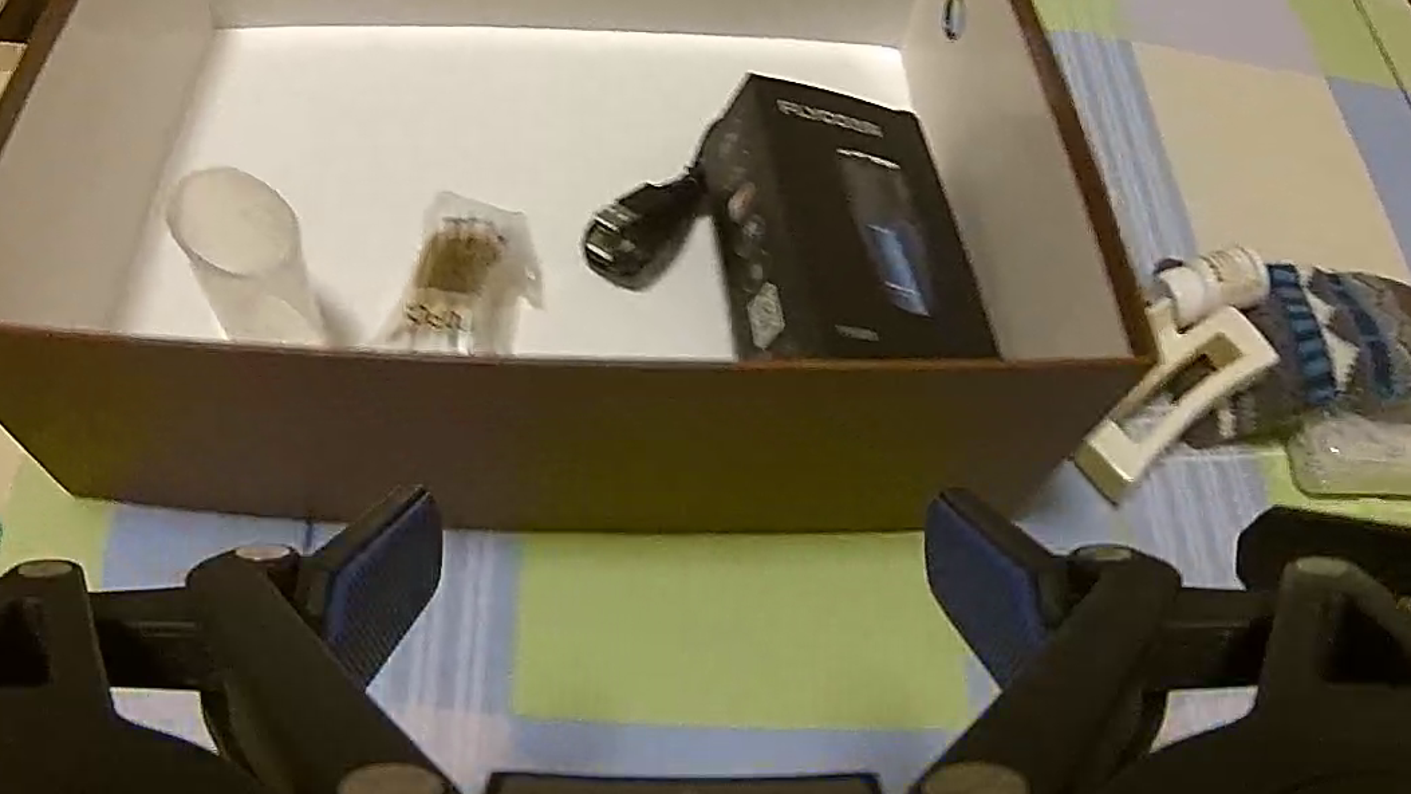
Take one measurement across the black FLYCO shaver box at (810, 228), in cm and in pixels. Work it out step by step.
Actual span ≈ 8.4 cm
Edges: (720, 247), (945, 202)
Apparent span = √((945 - 720)² + (247 - 202)²) = 229 px
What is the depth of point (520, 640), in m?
0.293
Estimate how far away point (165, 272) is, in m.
0.358
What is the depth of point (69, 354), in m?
0.217
